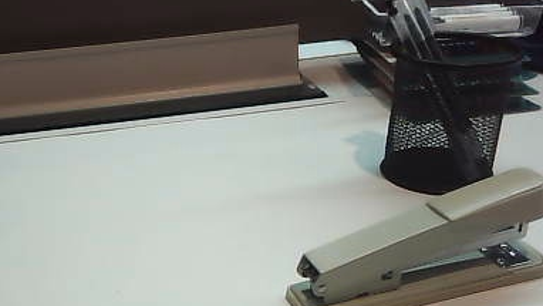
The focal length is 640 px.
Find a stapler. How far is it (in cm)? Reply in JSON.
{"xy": [457, 246], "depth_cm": 35.8}
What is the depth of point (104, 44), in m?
0.70
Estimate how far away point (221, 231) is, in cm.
45.6
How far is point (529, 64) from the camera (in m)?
0.71
